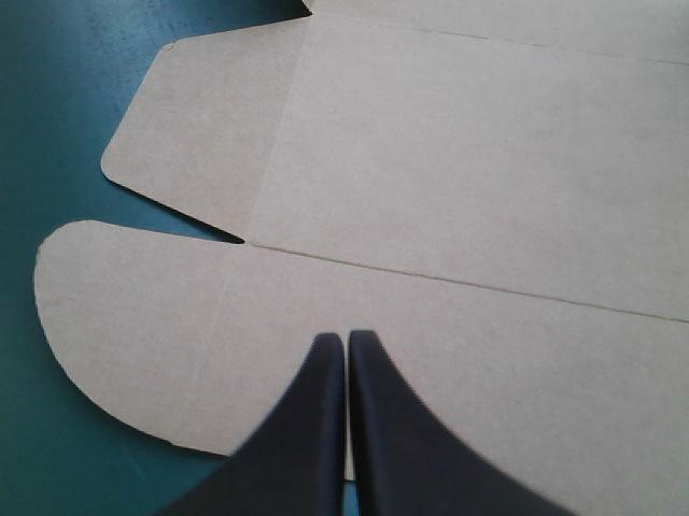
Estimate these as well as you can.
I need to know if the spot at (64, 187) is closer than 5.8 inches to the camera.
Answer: no
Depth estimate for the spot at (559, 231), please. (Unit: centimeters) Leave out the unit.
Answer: 28.8
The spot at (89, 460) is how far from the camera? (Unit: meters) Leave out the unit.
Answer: 0.221
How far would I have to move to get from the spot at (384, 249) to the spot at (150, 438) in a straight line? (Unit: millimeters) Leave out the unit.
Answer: 139
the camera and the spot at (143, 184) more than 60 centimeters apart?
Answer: no
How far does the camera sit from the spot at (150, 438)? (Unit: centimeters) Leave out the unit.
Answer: 22.6
